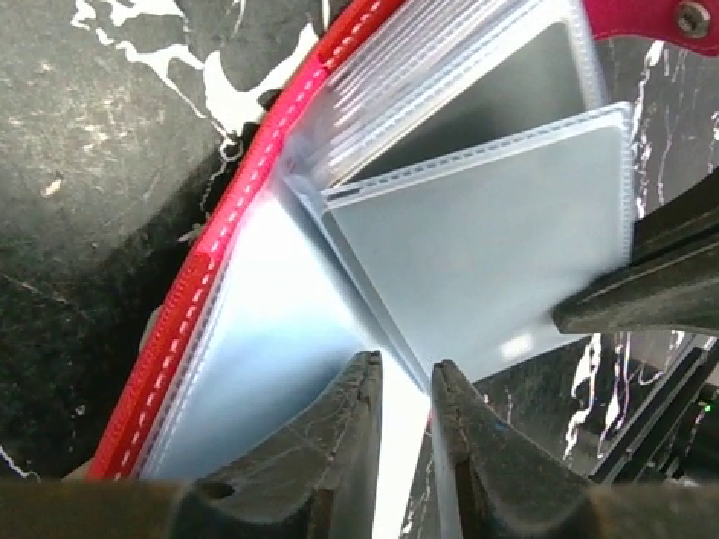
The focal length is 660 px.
depth of the spot at pixel (377, 306) (cm): 14
the spot at pixel (22, 118) range from camera (cm): 10
the spot at pixel (272, 177) depth value (cm): 12
farther item, the spot at pixel (157, 495) vs the spot at pixel (370, 147): spot at pixel (370, 147)
the spot at pixel (26, 185) distance to camera (cm): 10
the spot at pixel (125, 115) distance from lens (cm): 11
point-to-point distance the spot at pixel (22, 118)–the spot at pixel (272, 177) (cm): 4
